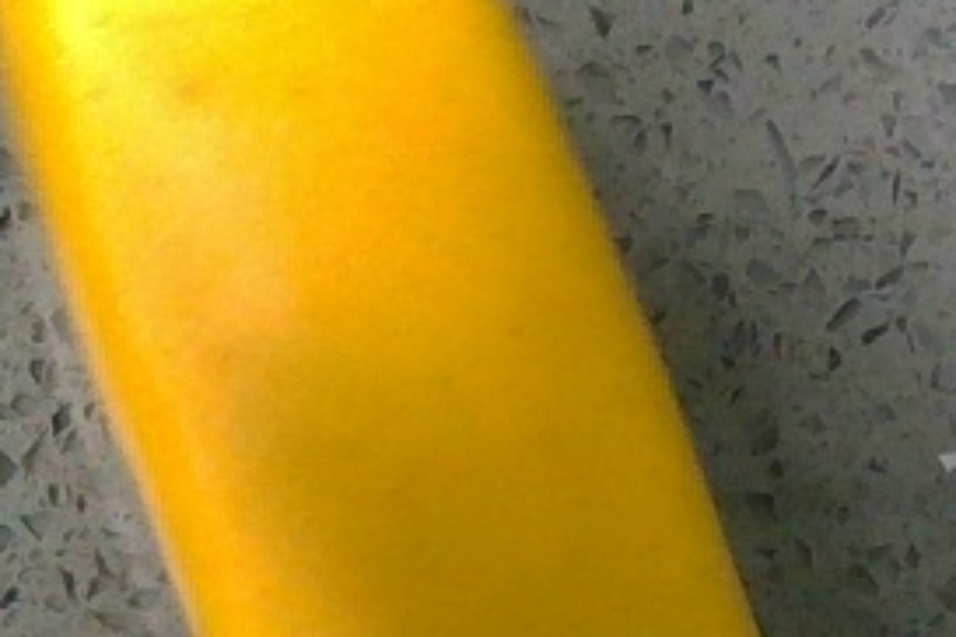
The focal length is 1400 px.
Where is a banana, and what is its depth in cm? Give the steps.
Position in the image: (393, 404)
Endpoints: (153, 519), (663, 367)
Span in the image = sqrt((663 - 153)^2 + (519 - 367)^2) = 532 px
True span ≈ 3.2 cm
Depth = focal length * true span / span in the image = 1400 * 3.2 / 532 = 8.4 cm
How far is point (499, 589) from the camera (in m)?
0.076
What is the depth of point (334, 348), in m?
0.077
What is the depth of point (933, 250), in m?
0.133
